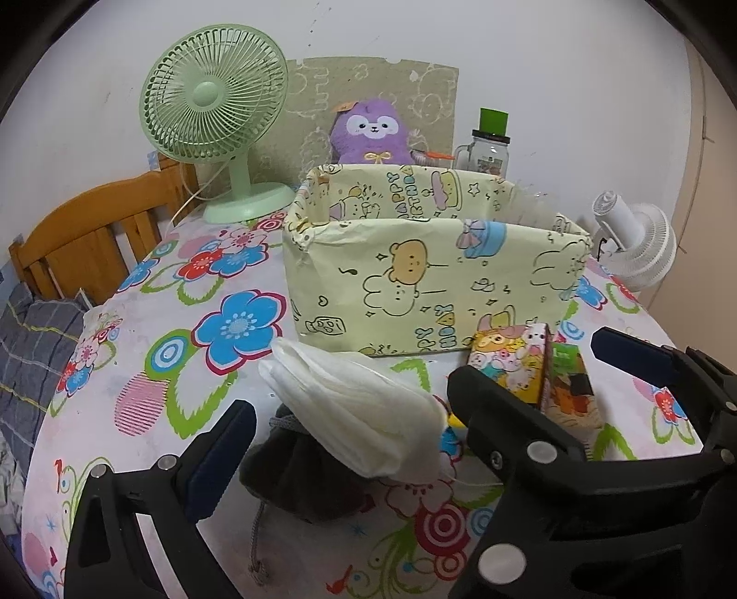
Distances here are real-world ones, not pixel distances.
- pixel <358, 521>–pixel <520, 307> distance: 6 in.
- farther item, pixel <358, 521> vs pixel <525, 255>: Pixel <525, 255>.
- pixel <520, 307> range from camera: 7 in.
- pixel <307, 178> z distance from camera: 8 in.
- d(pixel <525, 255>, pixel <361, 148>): 15 in.
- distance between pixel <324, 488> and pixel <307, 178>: 8 in.
